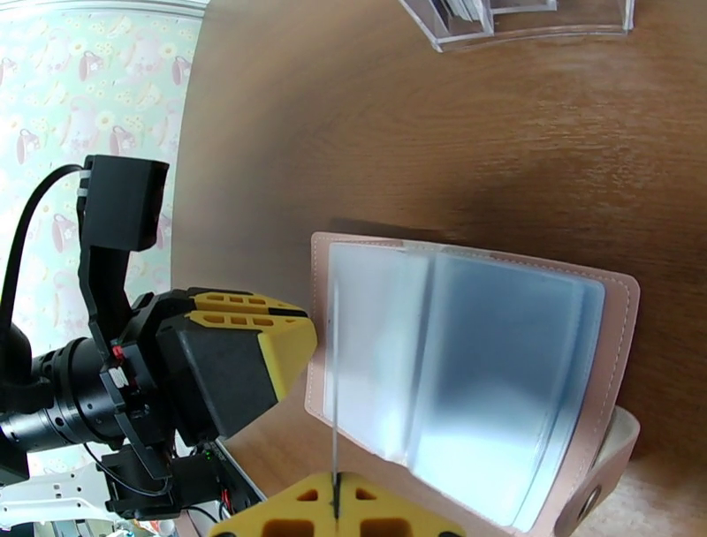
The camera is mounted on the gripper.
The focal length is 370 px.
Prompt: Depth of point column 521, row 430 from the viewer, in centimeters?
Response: Approximately 11.9 centimeters

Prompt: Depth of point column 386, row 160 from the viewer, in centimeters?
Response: Approximately 17.3 centimeters

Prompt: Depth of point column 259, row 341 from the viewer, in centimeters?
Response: Approximately 15.9 centimeters

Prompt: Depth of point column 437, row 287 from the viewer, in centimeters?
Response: Approximately 14.7 centimeters

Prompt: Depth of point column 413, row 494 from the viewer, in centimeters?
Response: Approximately 16.7 centimeters

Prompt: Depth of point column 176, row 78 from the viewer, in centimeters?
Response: Approximately 53.5 centimeters

